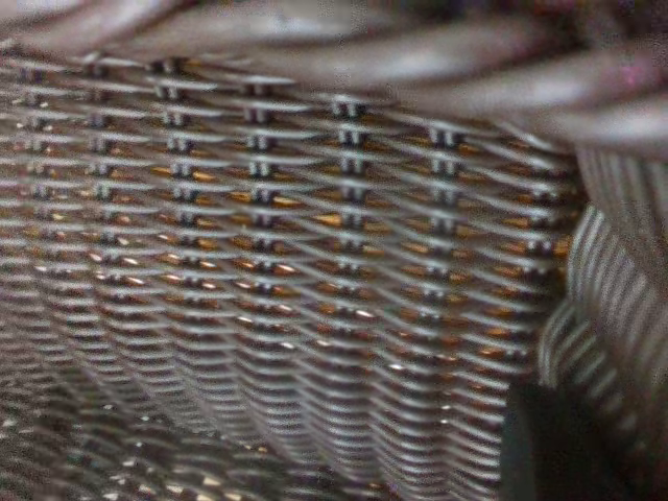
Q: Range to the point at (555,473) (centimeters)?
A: 8.9
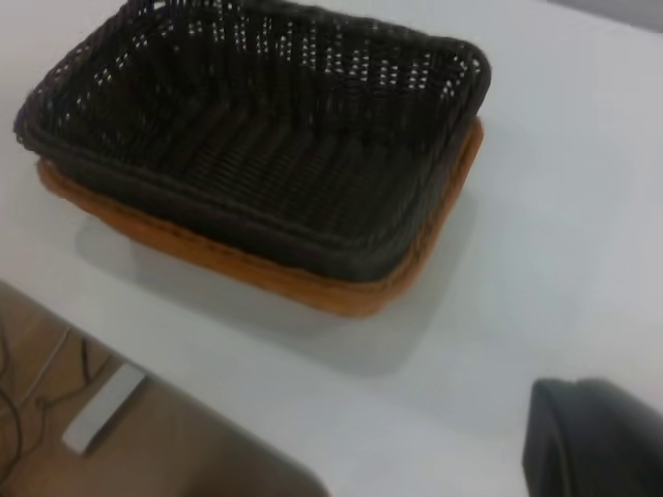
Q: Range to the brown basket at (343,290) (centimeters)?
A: 40.9
